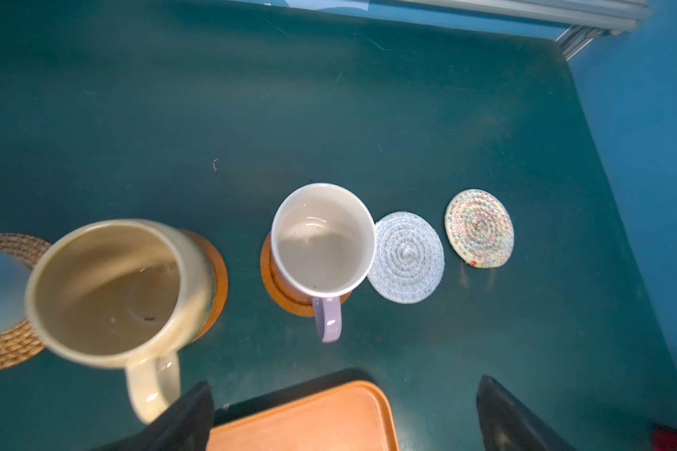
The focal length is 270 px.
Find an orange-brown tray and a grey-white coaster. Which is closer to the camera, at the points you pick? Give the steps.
Orange-brown tray: at (344, 417), depth ≈ 27.1 cm
Grey-white coaster: at (409, 262), depth ≈ 32.2 cm
Compare the depths: 27.1 < 32.2
Closer to the camera: orange-brown tray
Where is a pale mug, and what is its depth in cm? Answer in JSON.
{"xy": [146, 287], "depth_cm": 24.8}
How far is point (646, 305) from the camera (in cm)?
41.3
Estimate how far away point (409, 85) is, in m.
0.388
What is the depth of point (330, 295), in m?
0.204
